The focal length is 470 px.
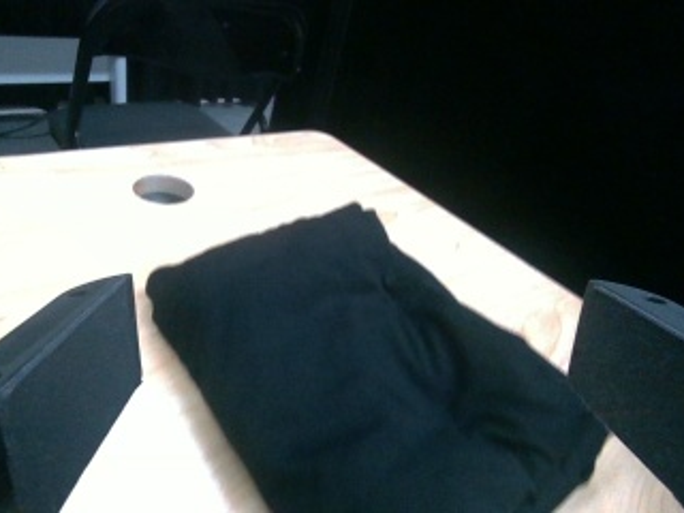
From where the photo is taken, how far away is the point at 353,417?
0.672ft

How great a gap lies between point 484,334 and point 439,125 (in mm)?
990

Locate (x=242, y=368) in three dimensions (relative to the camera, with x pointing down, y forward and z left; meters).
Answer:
(0.052, 0.210, 0.046)

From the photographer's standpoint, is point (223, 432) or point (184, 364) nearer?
point (223, 432)

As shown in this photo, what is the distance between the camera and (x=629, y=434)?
81 millimetres

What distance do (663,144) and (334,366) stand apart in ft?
2.712

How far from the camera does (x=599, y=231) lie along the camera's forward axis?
90.6 centimetres

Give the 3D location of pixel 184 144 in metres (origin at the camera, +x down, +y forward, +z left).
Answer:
(-0.113, 0.457, 0.159)

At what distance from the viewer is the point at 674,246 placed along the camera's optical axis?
0.823 meters

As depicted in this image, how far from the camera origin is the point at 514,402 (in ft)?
0.734

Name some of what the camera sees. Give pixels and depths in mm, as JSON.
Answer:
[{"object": "folded black cloth", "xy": [355, 353], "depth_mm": 238}]

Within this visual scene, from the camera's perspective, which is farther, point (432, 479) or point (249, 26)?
point (249, 26)

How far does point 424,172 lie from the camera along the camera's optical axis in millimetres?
1217

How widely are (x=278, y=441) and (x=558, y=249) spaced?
91.0 centimetres

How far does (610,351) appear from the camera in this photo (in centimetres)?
8.4

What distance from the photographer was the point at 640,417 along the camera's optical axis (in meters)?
0.079

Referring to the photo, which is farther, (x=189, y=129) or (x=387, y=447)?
(x=189, y=129)

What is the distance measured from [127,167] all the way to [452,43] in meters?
0.928
